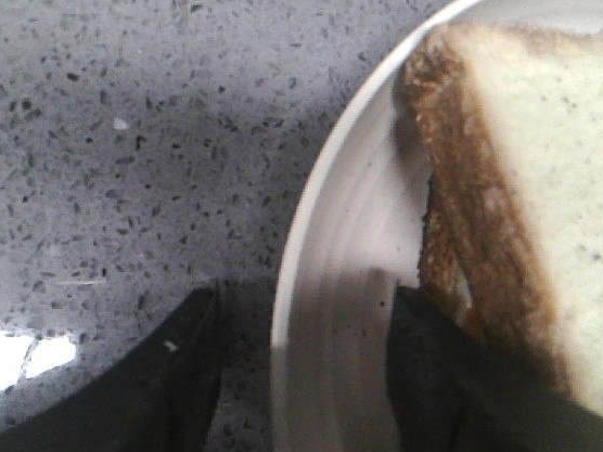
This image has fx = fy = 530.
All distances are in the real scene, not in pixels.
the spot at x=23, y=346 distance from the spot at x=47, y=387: 1 centimeter.
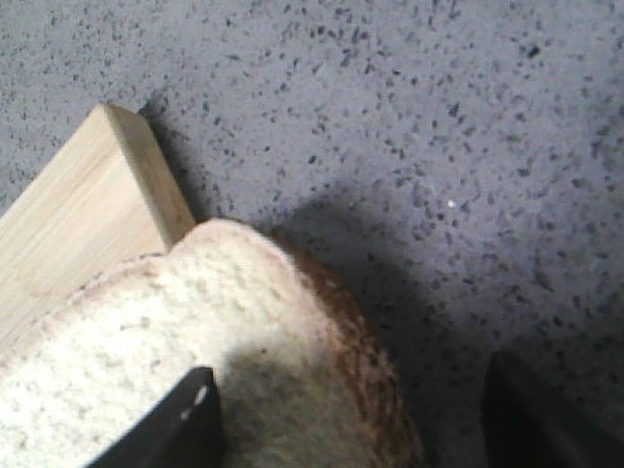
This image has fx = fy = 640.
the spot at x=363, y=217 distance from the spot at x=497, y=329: 4 centimeters.
